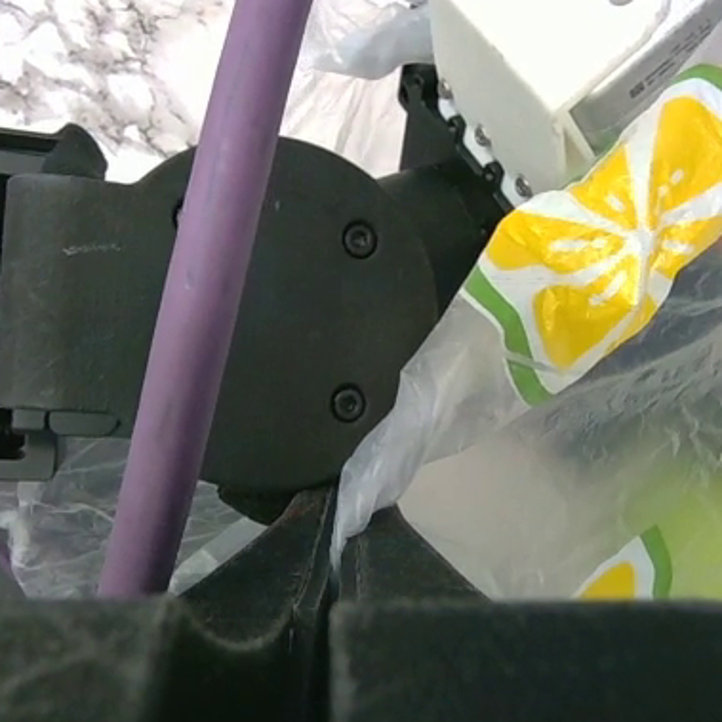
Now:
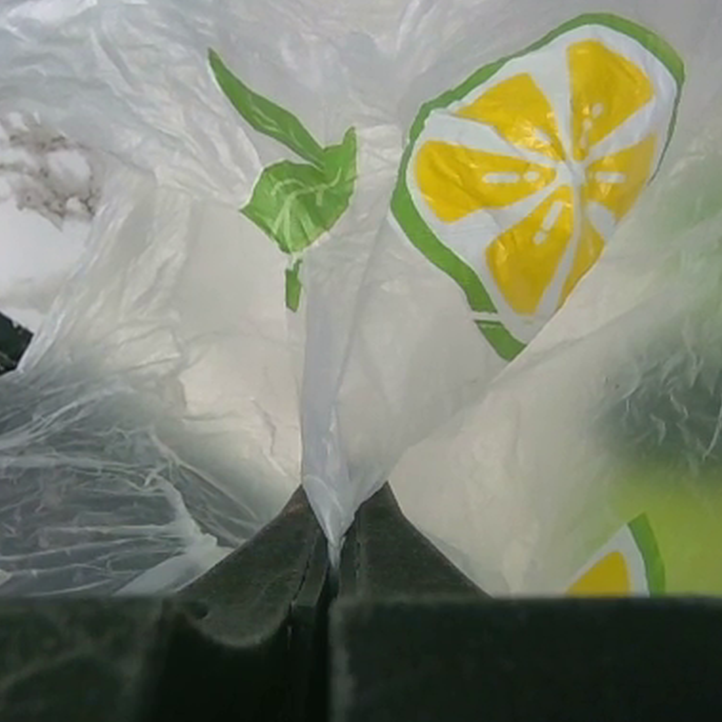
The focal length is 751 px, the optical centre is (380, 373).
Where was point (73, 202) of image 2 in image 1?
[131, 131]
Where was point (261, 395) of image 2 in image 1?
hidden
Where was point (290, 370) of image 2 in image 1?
hidden
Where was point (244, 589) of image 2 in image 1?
on the gripper
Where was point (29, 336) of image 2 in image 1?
hidden
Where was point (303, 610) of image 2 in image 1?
on the gripper
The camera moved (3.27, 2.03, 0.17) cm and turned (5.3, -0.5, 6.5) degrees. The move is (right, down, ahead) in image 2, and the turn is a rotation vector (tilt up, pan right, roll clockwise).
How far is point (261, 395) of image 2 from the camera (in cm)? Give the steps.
Match in image 1: hidden, so can't triangulate
Depth ≈ 41.3 cm
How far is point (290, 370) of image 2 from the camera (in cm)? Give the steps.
Match in image 1: hidden, so can't triangulate
Depth ≈ 40.7 cm
